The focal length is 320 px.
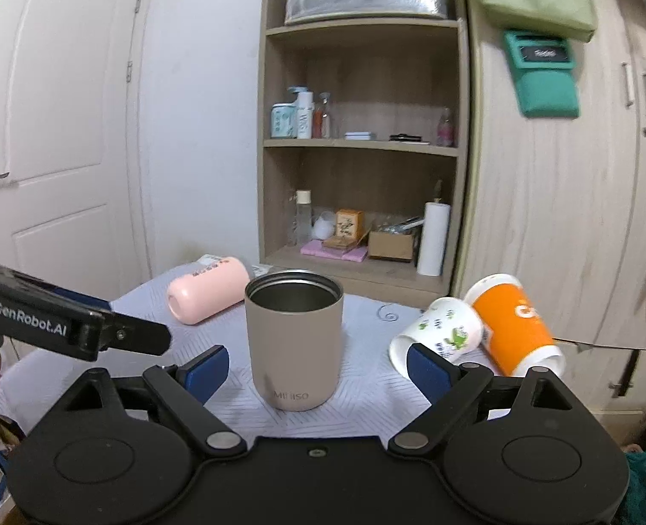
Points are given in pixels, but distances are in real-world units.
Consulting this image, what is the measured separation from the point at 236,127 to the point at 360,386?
1.11 m

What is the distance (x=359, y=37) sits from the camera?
65.9cm

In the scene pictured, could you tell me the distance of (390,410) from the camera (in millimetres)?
254

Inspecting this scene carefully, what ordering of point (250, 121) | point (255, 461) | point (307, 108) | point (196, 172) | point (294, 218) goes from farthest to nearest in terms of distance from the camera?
point (196, 172)
point (250, 121)
point (294, 218)
point (307, 108)
point (255, 461)

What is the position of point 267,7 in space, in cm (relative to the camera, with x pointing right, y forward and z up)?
(-13.8, 61.2, 66.0)

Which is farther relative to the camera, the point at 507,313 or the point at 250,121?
the point at 250,121

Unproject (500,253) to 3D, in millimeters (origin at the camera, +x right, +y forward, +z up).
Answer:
(357, 568, 21)

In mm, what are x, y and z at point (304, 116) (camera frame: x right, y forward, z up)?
(-44, 727, 361)

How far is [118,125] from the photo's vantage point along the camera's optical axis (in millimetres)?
1088

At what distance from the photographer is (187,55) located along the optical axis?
1060 millimetres

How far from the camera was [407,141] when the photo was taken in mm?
747

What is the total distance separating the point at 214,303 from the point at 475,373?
0.34 meters

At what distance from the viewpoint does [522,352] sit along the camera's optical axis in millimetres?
256

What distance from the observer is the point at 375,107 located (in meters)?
0.87

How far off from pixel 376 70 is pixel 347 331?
816mm

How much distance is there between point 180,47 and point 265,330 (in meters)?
1.42

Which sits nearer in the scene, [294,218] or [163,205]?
[294,218]

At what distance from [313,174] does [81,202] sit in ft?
3.13

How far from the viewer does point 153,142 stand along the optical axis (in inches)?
49.12

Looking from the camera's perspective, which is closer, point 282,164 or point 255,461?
point 255,461

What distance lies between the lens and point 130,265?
132.5 cm

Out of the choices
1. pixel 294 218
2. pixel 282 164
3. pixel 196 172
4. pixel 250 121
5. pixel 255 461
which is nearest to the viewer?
pixel 255 461

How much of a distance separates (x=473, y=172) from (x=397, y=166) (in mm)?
384
